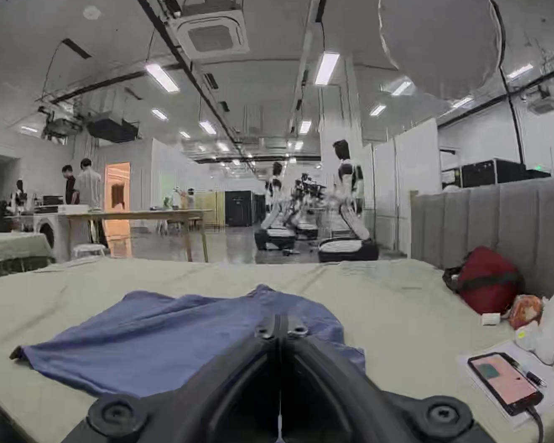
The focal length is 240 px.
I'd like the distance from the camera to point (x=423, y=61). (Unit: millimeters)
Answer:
1015 millimeters.
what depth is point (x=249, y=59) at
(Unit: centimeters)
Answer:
585.3 centimeters.
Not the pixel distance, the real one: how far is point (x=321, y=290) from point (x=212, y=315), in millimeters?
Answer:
399 millimeters.
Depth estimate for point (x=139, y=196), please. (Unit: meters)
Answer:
6.668 meters.
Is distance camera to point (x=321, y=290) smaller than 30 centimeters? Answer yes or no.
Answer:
No.
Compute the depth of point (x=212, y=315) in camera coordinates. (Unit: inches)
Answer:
22.7 inches.
